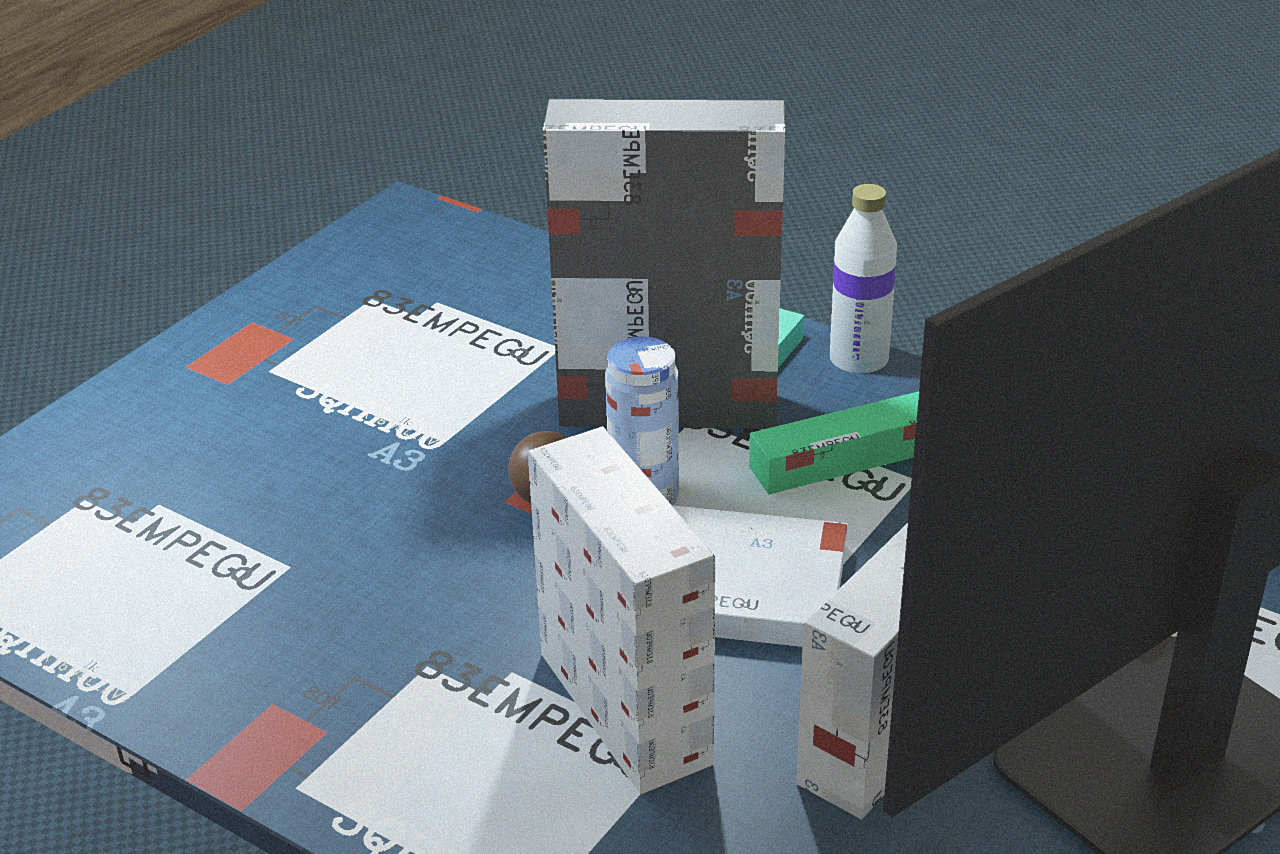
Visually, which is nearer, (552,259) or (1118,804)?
(1118,804)

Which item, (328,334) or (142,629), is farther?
(328,334)

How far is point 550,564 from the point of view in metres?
1.405

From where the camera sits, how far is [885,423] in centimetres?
167.0

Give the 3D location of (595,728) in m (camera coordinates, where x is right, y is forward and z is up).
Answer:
(-0.034, 1.424, -0.229)

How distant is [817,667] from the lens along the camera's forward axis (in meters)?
1.298

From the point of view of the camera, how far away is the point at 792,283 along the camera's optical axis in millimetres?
3284

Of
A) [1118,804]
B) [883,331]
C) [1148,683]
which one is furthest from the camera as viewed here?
[883,331]

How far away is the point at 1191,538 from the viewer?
123.8cm

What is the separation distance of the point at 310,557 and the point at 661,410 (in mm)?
326

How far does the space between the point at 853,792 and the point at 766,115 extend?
0.574 metres

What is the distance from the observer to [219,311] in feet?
6.276

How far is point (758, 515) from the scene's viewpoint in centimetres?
159.1

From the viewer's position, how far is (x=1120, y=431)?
111.2 centimetres

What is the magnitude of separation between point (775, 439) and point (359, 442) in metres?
0.386

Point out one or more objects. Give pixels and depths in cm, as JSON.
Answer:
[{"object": "jar", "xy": [645, 408], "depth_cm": 155.9}, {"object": "bottle", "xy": [863, 285], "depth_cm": 174.5}]

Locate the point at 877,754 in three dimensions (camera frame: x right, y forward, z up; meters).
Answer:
(0.168, 1.328, -0.232)

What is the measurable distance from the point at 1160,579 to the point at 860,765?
0.248 m
